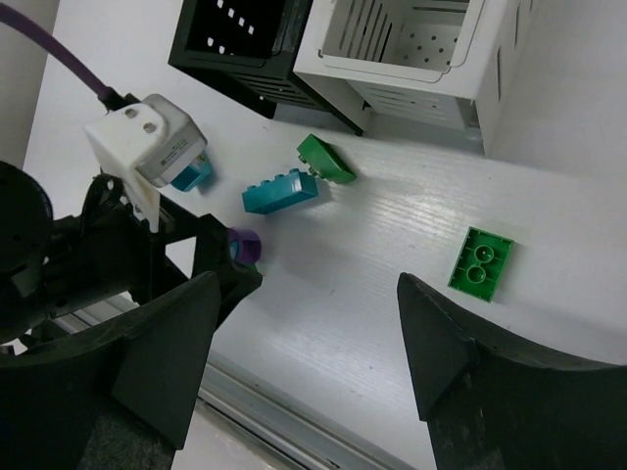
From the end effector fingertips to the green square lego seen at 484,254 it is 18.0 cm.
